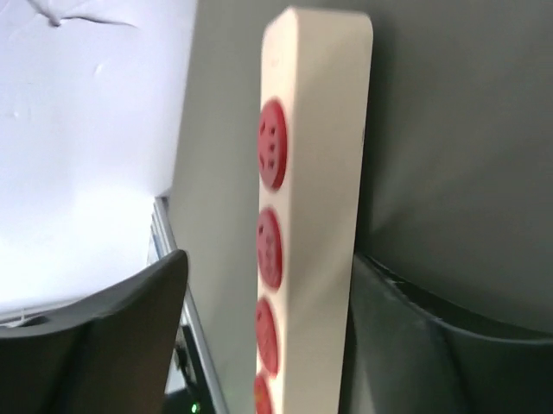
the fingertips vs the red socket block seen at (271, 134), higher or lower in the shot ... lower
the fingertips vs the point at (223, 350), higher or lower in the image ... higher
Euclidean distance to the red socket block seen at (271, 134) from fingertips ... 2 in
